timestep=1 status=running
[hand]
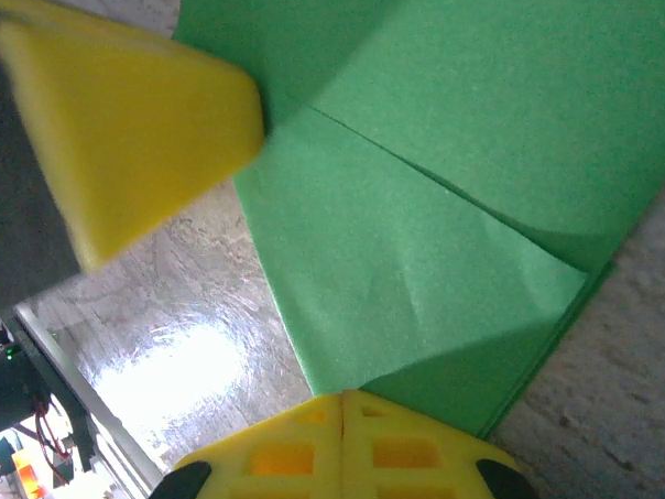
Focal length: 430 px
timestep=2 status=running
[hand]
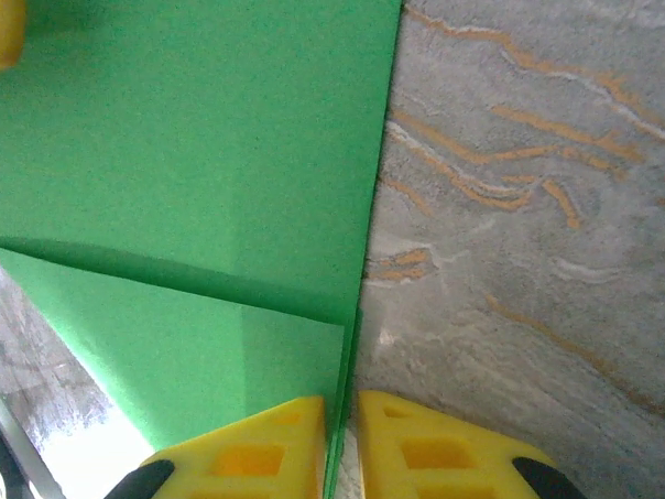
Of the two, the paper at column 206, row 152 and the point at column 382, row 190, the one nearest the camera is the point at column 382, row 190.
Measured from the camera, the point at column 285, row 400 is 10.7 centimetres away.
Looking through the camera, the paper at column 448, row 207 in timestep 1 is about 6.3 centimetres away.
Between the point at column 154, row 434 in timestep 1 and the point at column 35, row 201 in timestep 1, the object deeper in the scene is the point at column 154, row 434 in timestep 1.
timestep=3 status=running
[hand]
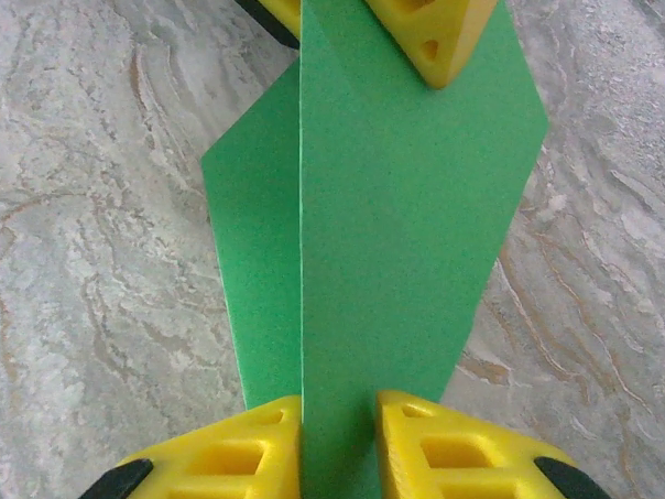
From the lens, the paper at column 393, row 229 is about 10.2 centimetres away.
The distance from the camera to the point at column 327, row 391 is 8.4 centimetres.
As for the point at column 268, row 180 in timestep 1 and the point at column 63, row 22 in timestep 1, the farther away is the point at column 268, row 180 in timestep 1.
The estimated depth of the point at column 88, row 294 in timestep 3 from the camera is 11.0 centimetres.
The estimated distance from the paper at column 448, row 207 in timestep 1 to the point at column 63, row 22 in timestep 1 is 6.3 centimetres.
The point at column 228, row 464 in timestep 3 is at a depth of 7.3 centimetres.
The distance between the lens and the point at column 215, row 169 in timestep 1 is 7.7 centimetres.
